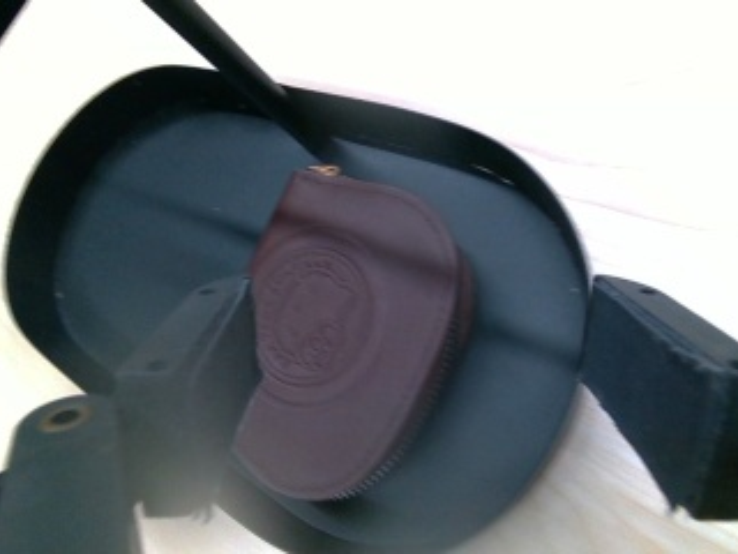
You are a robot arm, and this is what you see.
What depth does the camera see the brown zip pouch seen at (349, 335) at? Use a full sentence.
The picture puts the brown zip pouch seen at (349, 335) at a depth of 164 mm.
please estimate depth for point (47, 81)
Use a full sentence.
Along the camera's viewing axis, point (47, 81) is 361 mm out.
Answer this for the image: point (134, 428) closer to the camera than point (234, 231)? Reply YES or NO.
YES
In this image, which is closer: point (312, 107) or point (284, 368)? Use a full sentence.
Weighing point (312, 107) against point (284, 368) for camera distance, the nearer is point (284, 368).
